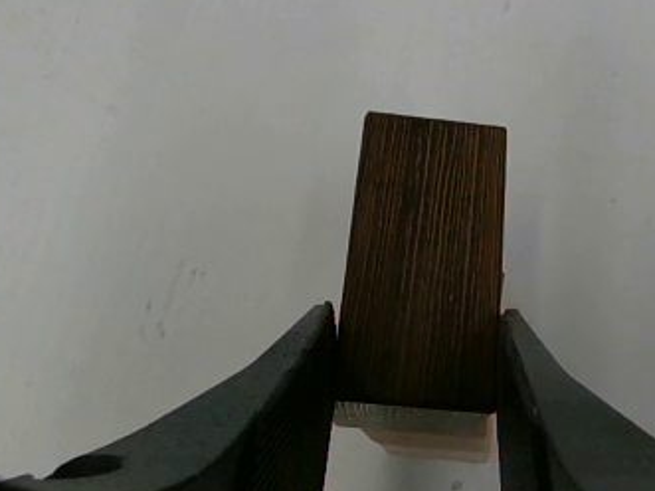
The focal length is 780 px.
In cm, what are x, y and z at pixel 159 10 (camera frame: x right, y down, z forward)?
(-6.6, -9.3, 31.9)

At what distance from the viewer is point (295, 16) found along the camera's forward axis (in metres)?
0.308

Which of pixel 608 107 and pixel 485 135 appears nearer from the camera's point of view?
pixel 485 135

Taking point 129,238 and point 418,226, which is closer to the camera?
point 418,226

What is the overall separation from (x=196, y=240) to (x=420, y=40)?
113 millimetres

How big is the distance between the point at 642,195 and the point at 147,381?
7.07 inches

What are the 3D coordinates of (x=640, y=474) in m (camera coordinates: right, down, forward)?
(0.030, 0.022, 0.071)

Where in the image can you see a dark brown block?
(428,258)

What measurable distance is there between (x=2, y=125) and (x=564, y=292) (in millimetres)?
217

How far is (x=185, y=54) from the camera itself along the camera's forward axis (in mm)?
310

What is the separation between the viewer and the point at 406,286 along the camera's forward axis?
14.6 cm

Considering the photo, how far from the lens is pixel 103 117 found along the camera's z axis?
30.5cm

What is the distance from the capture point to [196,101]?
301 millimetres

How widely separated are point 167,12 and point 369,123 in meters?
0.188

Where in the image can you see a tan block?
[424, 432]

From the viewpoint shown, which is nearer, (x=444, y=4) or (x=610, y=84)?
(x=610, y=84)

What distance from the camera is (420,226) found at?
0.149 meters

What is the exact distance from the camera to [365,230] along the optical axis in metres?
0.150

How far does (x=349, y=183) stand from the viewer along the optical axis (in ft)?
0.917
